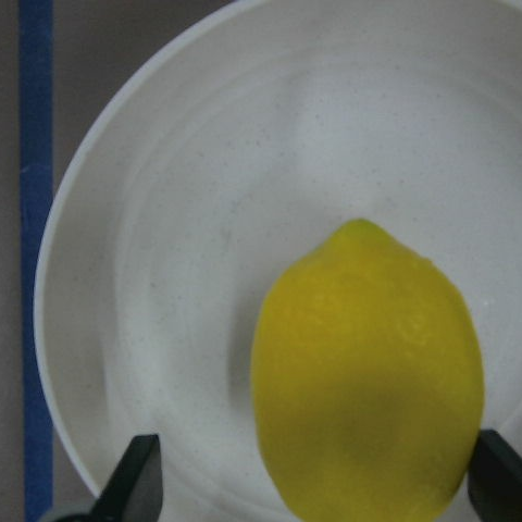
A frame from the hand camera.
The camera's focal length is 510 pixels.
To aim directly at the bowl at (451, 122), the end effector must shift, in its own camera frame, up.
To point straight at the lemon, the robot's hand shifts in its camera picture up.
Aligning the TCP with the bowl requires a shift to the right.
Relative to my fingers, the lemon is on my right.
